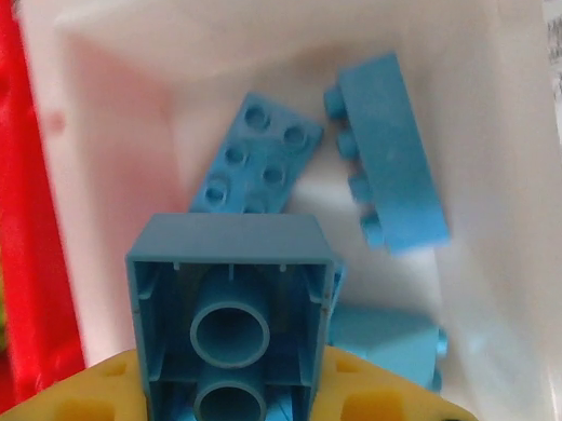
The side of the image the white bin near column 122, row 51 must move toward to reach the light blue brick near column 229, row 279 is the right.
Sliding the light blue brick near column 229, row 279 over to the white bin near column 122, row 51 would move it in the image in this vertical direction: up.
